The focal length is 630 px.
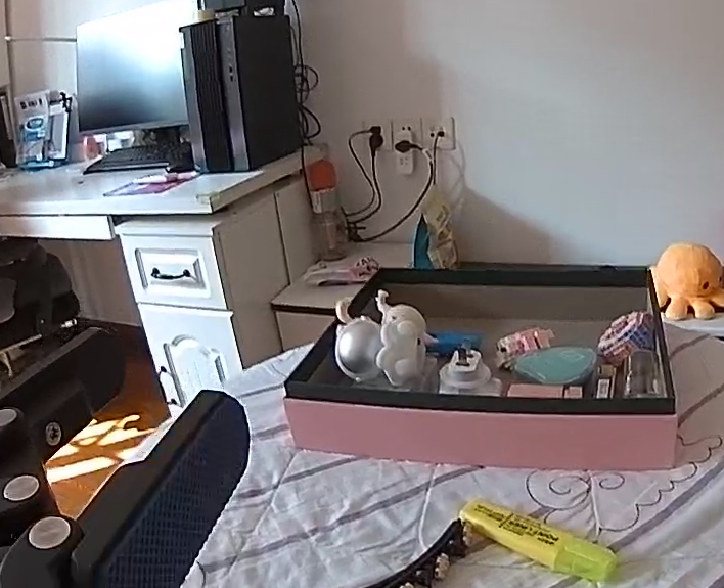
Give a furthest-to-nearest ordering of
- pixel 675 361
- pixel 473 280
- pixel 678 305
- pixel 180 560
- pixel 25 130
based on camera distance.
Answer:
pixel 25 130, pixel 678 305, pixel 473 280, pixel 675 361, pixel 180 560

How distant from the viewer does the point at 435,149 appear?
1613 millimetres

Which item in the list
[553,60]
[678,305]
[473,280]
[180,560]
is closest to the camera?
[180,560]

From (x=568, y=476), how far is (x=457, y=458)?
3.12 inches

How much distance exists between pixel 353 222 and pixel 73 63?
1.268 m

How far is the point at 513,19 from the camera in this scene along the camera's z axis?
1.414 metres

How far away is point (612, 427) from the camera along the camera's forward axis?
38.9 cm

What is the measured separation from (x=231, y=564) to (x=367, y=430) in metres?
0.144

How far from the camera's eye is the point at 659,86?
52.50 inches

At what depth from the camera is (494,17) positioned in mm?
1432

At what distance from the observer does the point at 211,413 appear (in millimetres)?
107

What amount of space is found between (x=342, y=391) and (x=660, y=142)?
1261 millimetres

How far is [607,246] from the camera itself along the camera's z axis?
5.022ft

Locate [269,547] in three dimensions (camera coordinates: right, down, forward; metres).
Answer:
(-0.066, 0.162, 0.382)

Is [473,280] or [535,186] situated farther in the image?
[535,186]

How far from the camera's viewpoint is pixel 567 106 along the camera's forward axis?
4.732 ft

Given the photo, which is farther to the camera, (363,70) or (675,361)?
(363,70)

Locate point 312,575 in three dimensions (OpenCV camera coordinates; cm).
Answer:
(-3.7, 16.9, 35.6)

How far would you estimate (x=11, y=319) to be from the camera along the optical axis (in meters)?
1.742

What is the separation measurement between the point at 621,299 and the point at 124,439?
160.5 centimetres

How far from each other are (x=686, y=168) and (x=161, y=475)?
61.54 inches

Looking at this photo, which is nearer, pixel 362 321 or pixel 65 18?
pixel 362 321

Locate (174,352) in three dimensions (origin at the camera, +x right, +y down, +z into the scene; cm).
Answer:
(-46.6, 14.8, 150.6)
